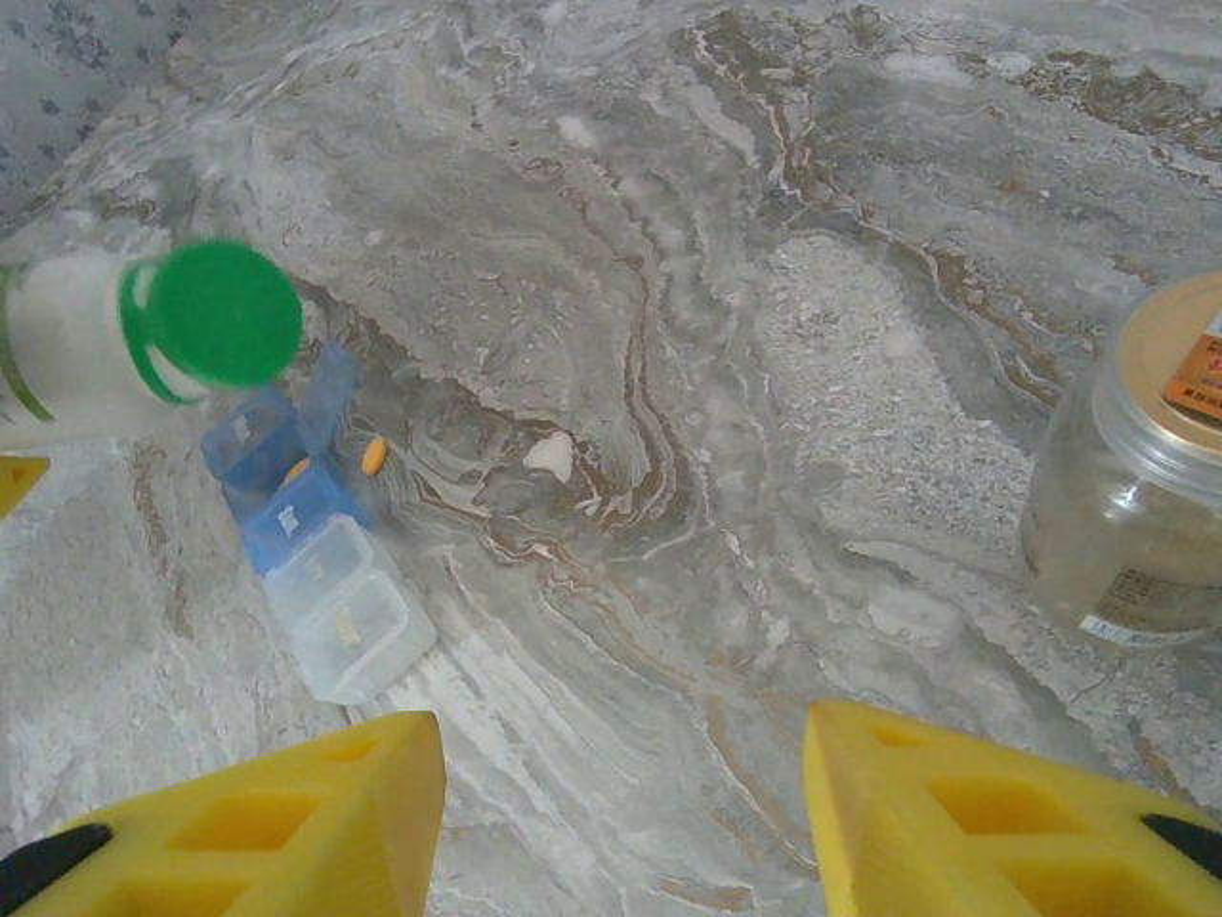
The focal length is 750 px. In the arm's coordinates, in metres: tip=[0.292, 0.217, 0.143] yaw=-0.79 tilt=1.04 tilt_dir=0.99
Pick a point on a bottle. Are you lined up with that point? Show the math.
Bottle: at (77, 354)
Spot straight below the gripper: (781, 835)
Error right in the image ≈ -0.145 m
Error up in the image ≈ 0.106 m
Image right, in the arm's axes = (cos(yaw), sin(yaw)) = (cos(-0.79), sin(-0.79)) = (0.704, -0.710)
Image up, in the arm's axes = (-sin(yaw), cos(yaw)) = (0.710, 0.704)
Move = error right × image right + error up × image up = -0.145 × (0.704, -0.710) + 0.106 × (0.710, 0.704) = (-0.027, 0.178) m
New position = tip + move = (0.292, 0.217) + (-0.027, 0.178) = (0.265, 0.395) m
Distance to move = √((-0.027)² + 0.178²) = 0.180 m
Lined up (within 0.02 m)? 0.180 ≥ 0.02, so no
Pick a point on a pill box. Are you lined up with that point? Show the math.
Pill box: at (340, 608)
Spot straight below the gripper: (781, 835)
Error right in the image ≈ -0.140 m
Error up in the image ≈ 0.075 m
Image right, in the arm's axes = (cos(yaw), sin(yaw)) = (cos(-0.79), sin(-0.79)) = (0.704, -0.710)
Image up, in the arm's axes = (-sin(yaw), cos(yaw)) = (0.710, 0.704)
Move = error right × image right + error up × image up = -0.140 × (0.704, -0.710) + 0.075 × (0.710, 0.704) = (-0.045, 0.152) m
New position = tip + move = (0.292, 0.217) + (-0.045, 0.152) = (0.247, 0.369) m
Distance to move = √((-0.045)² + 0.152²) = 0.159 m
Lined up (within 0.02 m)? 0.159 ≥ 0.02, so no
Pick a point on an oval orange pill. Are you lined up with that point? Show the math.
Oval orange pill: at (373, 455)
Spot straight below the gripper: (781, 835)
Error right in the image ≈ -0.145 m
Error up in the image ≈ 0.145 m
Image right, in the arm's axes = (cos(yaw), sin(yaw)) = (cos(-0.79), sin(-0.79)) = (0.704, -0.710)
Image up, in the arm's axes = (-sin(yaw), cos(yaw)) = (0.710, 0.704)
Move = error right × image right + error up × image up = -0.145 × (0.704, -0.710) + 0.145 × (0.710, 0.704) = (0.001, 0.205) m
New position = tip + move = (0.292, 0.217) + (0.001, 0.205) = (0.293, 0.422) m
Distance to move = √(0.001² + 0.205²) = 0.205 m
Lined up (within 0.02 m)? 0.205 ≥ 0.02, so no
